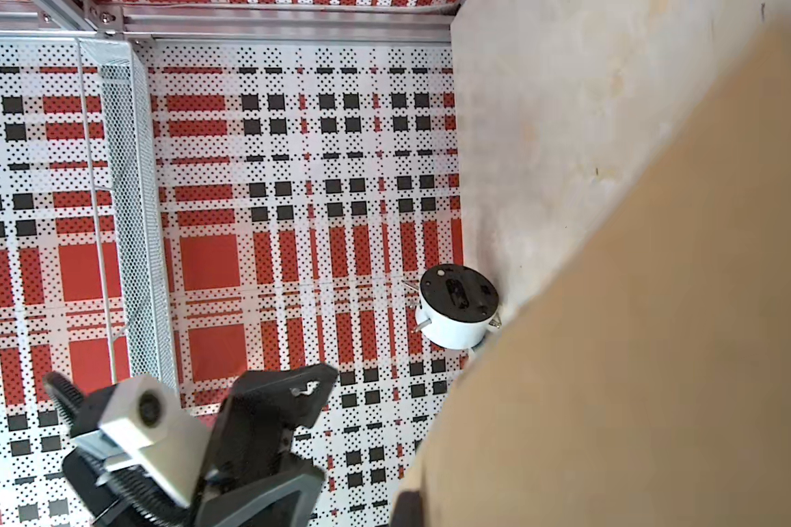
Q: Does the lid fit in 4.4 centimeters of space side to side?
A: no
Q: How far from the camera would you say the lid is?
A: Around 49.3 centimeters.
